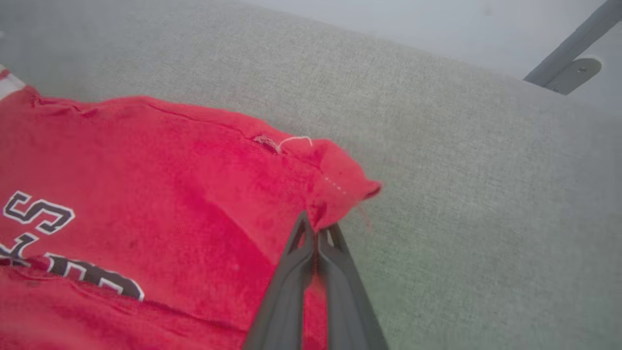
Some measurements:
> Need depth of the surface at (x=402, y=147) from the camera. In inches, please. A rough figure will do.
8 inches
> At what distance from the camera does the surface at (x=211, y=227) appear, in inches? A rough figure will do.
7 inches
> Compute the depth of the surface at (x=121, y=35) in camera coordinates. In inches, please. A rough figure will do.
10 inches
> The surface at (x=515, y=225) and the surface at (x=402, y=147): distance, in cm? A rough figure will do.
11 centimeters
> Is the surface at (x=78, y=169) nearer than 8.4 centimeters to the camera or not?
No
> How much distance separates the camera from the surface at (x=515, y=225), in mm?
187 millimeters
